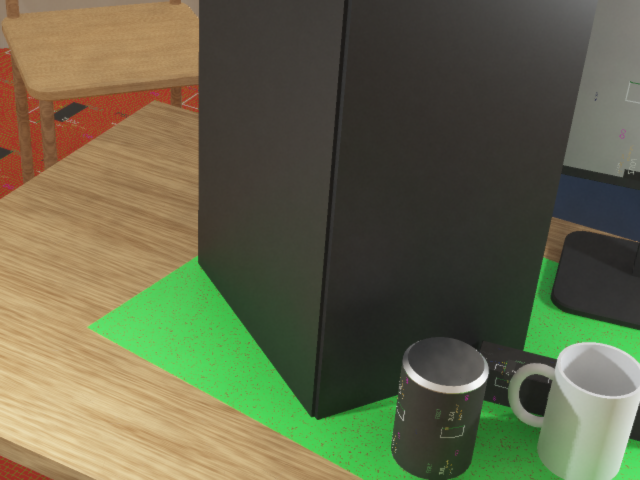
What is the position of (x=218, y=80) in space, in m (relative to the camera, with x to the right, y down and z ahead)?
(-0.098, -0.155, 1.046)

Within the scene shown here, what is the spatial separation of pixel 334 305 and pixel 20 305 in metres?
0.38

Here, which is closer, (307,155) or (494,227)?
(307,155)

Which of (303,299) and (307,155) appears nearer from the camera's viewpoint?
(307,155)

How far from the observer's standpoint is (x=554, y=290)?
1198 mm

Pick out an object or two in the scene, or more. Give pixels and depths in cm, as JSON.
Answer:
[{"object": "can", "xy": [438, 408], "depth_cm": 90.4}]

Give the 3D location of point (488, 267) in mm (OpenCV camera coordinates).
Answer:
(159, 26, 1014)

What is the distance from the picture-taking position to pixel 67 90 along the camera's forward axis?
7.102 feet

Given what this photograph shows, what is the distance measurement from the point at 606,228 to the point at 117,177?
71.2 centimetres

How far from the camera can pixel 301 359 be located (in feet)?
3.30

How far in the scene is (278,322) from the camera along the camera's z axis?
3.402ft

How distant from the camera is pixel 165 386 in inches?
40.91

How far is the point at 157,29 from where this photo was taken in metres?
2.44

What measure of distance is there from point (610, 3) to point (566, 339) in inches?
13.73

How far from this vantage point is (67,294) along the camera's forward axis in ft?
3.78

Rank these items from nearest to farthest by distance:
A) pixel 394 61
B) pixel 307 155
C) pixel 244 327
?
1. pixel 394 61
2. pixel 307 155
3. pixel 244 327

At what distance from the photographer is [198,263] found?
1215mm

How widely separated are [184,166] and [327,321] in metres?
0.52
